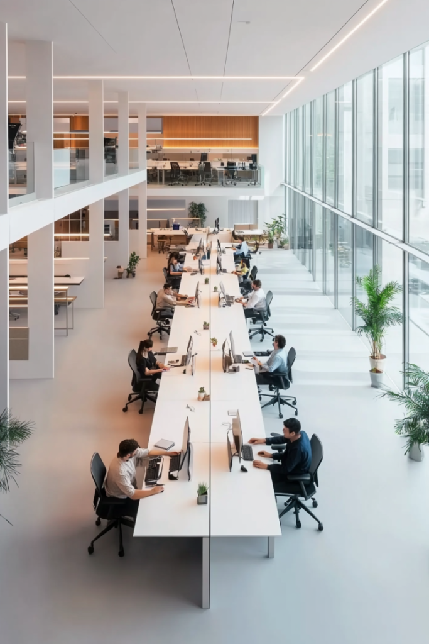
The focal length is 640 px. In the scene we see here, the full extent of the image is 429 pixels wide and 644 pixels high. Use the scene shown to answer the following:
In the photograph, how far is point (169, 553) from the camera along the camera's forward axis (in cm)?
538

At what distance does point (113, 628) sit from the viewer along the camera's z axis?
4.48 m

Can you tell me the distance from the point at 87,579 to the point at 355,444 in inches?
143

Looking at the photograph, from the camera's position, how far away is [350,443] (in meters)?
7.48

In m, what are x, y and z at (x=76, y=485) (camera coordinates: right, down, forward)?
(-1.42, 1.67, 6.54)

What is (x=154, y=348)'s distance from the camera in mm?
11445

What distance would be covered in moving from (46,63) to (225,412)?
5.48 metres

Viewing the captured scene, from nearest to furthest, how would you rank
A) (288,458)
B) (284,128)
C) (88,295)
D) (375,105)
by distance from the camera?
(288,458), (375,105), (88,295), (284,128)

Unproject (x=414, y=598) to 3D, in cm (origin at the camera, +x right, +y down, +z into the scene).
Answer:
(151, 209, 482)

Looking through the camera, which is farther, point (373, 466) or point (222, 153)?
point (222, 153)

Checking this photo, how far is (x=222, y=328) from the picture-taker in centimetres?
1000

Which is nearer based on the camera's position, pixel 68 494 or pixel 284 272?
pixel 68 494

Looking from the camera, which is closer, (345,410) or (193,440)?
(193,440)

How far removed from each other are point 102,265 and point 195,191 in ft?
29.9

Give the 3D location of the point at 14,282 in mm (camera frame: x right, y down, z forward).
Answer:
(-4214, -839, 13383)

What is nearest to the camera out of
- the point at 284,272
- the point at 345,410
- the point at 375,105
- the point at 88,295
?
the point at 345,410

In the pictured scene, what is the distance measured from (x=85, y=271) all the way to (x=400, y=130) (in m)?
7.82

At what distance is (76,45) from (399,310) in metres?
5.88

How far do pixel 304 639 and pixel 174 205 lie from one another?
23272 mm

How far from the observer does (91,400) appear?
346 inches

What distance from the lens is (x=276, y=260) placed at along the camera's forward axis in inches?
841

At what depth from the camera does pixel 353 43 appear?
791 cm

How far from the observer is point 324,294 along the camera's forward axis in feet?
52.1
